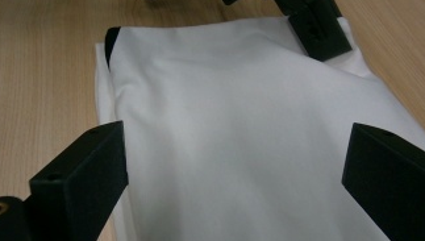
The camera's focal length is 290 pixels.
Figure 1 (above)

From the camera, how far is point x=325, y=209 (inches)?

About 5.9 inches.

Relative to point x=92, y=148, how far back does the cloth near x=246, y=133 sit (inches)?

About 3.7 inches.

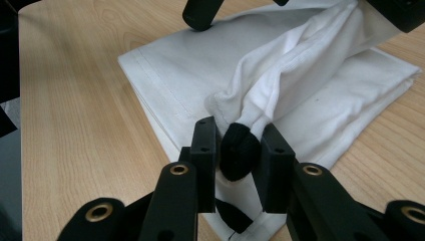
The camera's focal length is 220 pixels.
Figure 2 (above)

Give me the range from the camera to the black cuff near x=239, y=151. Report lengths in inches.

About 3.2 inches.

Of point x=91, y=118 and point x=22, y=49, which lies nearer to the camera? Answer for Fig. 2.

Point x=91, y=118.

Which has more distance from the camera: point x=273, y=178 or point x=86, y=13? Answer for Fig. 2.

Point x=86, y=13.

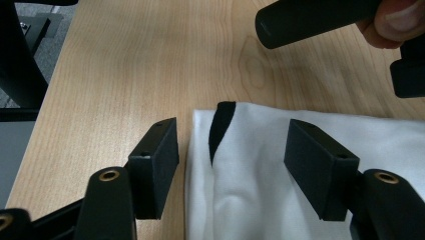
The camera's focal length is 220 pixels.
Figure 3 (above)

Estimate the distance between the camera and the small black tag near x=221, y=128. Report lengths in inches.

About 4.4 inches.

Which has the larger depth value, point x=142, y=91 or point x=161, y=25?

Point x=161, y=25.

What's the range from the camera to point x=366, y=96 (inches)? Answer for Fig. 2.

About 6.1 inches.

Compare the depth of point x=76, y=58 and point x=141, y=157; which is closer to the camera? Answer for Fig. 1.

Point x=141, y=157.

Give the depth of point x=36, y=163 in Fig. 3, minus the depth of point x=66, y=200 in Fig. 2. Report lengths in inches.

-1.2 inches.

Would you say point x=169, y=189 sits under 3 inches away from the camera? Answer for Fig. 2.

Yes.

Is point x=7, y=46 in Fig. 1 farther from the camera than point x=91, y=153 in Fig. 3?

Yes.

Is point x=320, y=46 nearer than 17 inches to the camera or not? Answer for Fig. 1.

Yes.

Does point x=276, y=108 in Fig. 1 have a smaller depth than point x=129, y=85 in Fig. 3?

No.

